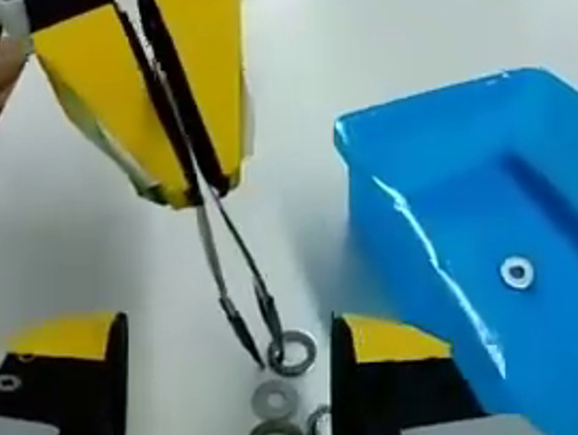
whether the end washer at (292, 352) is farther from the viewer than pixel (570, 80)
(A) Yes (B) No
(B) No
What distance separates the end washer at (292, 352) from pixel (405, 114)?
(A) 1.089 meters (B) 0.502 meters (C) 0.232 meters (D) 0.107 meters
(D) 0.107 meters
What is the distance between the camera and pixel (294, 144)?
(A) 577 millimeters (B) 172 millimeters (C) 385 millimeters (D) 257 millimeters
(D) 257 millimeters
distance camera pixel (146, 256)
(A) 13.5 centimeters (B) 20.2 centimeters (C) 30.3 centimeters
(B) 20.2 centimeters
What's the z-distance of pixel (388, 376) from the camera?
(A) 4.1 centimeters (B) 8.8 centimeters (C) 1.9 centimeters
(B) 8.8 centimeters
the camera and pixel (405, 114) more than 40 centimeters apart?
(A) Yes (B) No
(B) No
